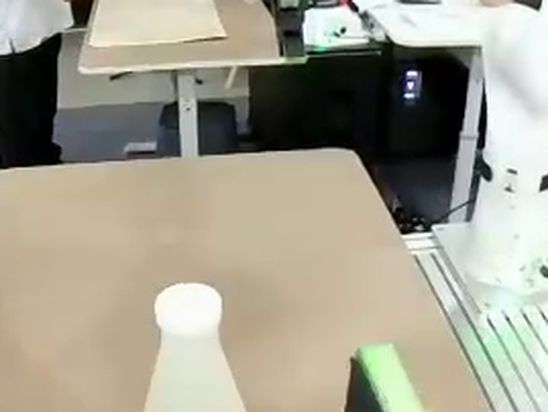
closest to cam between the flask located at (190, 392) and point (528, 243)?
flask located at (190, 392)
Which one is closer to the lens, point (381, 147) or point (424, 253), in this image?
point (424, 253)
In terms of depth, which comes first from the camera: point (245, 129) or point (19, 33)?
point (19, 33)
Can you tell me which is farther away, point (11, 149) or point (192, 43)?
point (11, 149)
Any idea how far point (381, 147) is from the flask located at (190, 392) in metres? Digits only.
2.59
